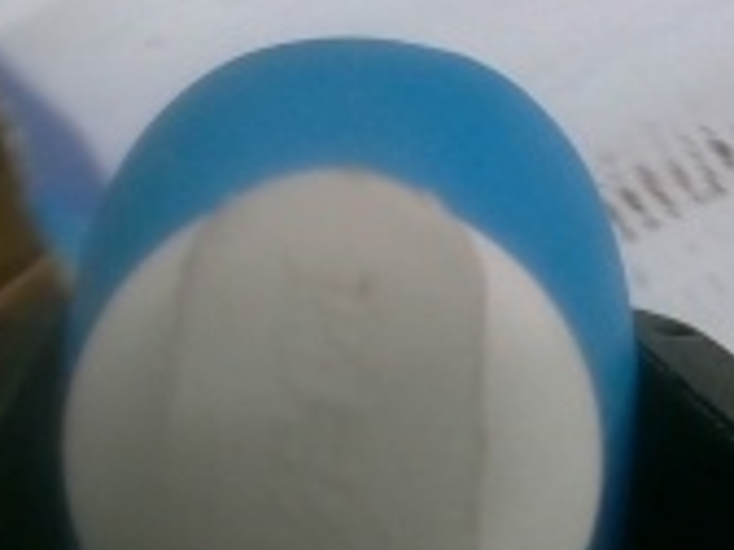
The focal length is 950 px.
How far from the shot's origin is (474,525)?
2.81 inches

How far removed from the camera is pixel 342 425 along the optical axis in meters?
0.070

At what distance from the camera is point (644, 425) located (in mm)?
91

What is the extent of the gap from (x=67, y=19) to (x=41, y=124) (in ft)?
0.383

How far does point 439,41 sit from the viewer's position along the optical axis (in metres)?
0.457

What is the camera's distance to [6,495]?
0.076 meters

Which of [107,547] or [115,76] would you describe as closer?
[107,547]

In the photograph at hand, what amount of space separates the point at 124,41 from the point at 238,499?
0.423 metres

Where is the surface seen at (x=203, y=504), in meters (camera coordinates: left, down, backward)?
(0.013, 0.018, -0.071)

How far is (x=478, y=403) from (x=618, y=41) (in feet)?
1.365

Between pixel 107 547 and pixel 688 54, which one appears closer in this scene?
pixel 107 547

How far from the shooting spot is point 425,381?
0.071m

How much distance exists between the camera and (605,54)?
1.500ft

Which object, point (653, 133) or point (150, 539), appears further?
point (653, 133)

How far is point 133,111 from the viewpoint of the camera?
454 millimetres

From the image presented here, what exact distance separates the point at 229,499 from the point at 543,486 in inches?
0.93

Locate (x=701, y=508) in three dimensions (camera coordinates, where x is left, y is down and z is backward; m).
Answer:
(-0.028, 0.020, -0.083)

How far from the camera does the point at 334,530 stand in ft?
0.232

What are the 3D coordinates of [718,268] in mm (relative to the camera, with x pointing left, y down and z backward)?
(-154, -2, -448)
